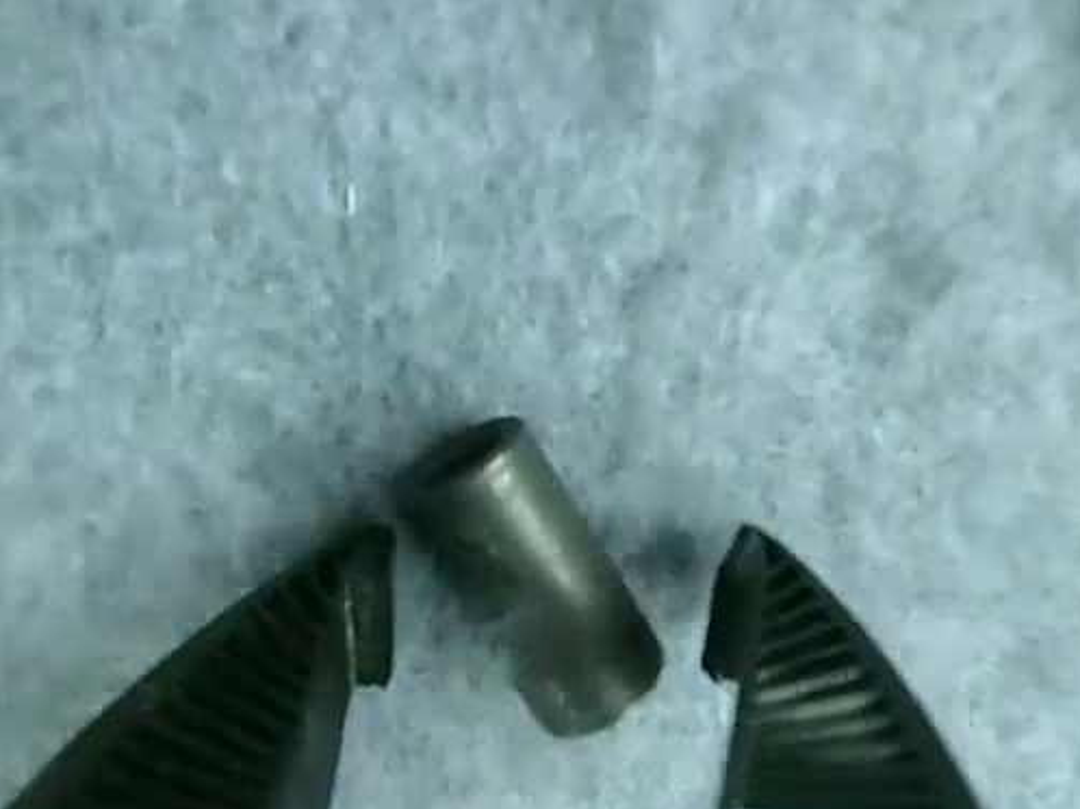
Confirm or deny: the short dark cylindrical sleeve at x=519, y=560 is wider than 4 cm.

no

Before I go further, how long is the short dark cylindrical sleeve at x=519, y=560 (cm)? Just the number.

3.7

